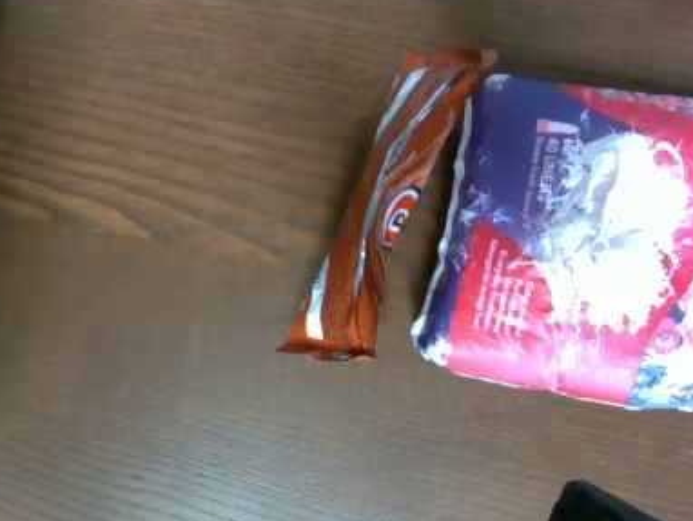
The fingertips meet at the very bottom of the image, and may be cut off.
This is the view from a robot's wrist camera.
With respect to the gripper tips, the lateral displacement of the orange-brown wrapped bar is 6 centimeters right.
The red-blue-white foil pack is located 21 centimeters from the end effector's fingertips.
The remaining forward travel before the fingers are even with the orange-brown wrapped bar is 21 centimeters.
